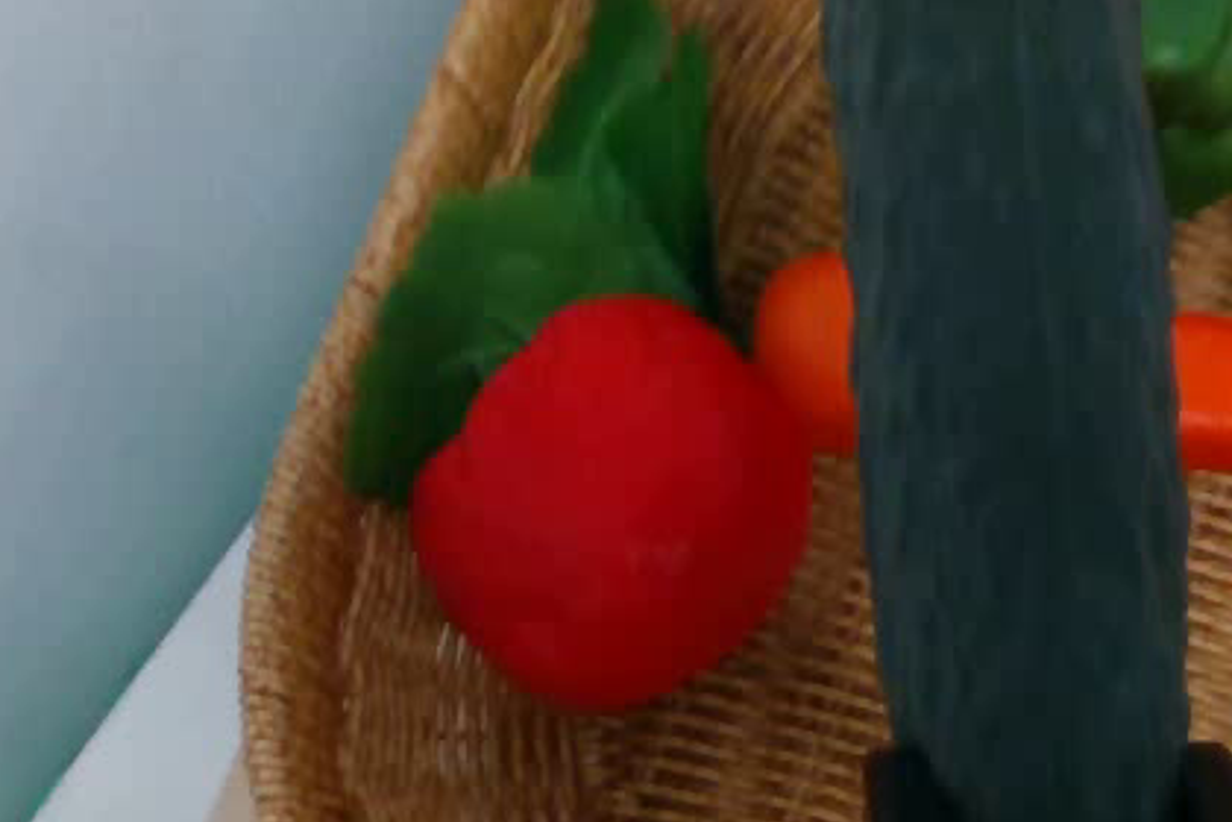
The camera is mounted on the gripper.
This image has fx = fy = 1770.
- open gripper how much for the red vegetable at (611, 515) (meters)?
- 0.079 meters wide.
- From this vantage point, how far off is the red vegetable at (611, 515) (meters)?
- Close to 0.345 meters.
